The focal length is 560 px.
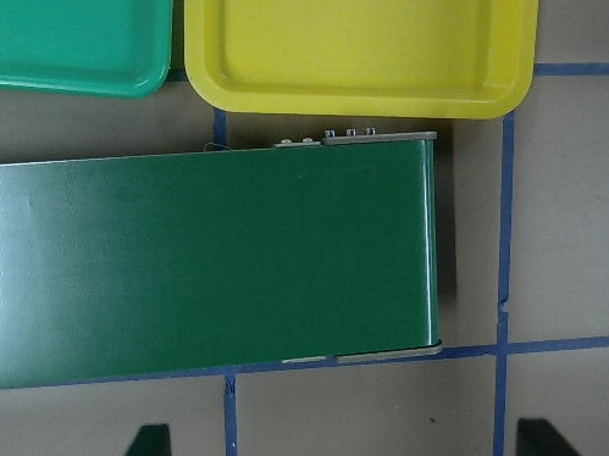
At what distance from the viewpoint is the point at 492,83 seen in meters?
0.451

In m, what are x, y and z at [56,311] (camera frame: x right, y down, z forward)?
(-0.167, 0.056, 0.380)

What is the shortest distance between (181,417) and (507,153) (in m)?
0.351

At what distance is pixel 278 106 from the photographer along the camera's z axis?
0.419 meters

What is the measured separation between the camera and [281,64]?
440 mm

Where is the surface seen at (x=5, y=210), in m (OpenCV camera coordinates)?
(-0.196, -0.012, 0.369)

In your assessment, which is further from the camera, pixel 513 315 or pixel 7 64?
pixel 513 315

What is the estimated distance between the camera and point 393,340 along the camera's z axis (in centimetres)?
40.8

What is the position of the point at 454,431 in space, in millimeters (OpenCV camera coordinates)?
(134, 181, 503)

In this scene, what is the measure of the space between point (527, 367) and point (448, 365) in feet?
0.243

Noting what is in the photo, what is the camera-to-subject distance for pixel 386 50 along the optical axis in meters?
0.449

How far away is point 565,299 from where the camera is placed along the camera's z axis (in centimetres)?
49.9

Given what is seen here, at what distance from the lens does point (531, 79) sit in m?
0.437

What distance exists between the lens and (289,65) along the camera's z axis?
1.448ft

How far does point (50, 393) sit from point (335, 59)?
353 millimetres

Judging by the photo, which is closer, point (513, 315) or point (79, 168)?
point (79, 168)

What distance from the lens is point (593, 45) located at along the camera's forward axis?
18.47 inches

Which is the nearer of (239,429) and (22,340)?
(22,340)

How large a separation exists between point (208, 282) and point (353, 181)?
12.2 cm

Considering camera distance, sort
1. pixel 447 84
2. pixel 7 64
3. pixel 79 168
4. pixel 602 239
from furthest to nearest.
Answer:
pixel 602 239 → pixel 447 84 → pixel 7 64 → pixel 79 168

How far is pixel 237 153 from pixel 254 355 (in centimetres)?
14.2

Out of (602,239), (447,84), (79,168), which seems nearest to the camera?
(79,168)

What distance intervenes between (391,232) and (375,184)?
0.036m
